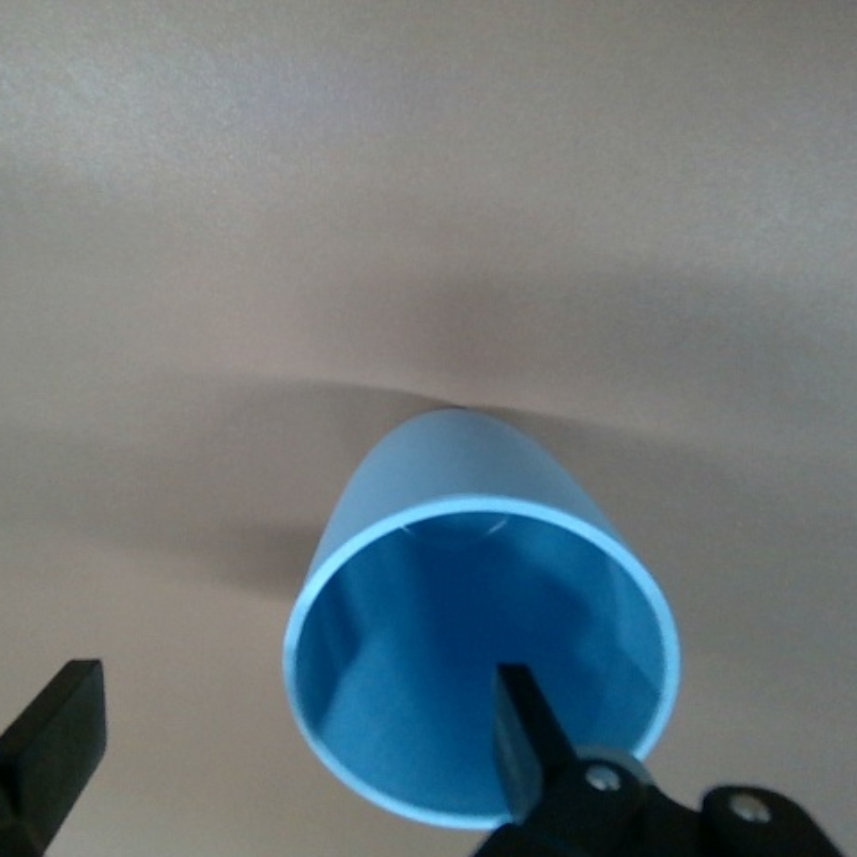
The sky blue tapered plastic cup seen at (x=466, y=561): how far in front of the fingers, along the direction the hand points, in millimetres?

73 mm

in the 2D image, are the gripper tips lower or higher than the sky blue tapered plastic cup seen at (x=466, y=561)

lower

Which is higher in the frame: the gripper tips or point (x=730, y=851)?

the gripper tips

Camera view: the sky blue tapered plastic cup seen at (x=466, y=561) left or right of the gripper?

right

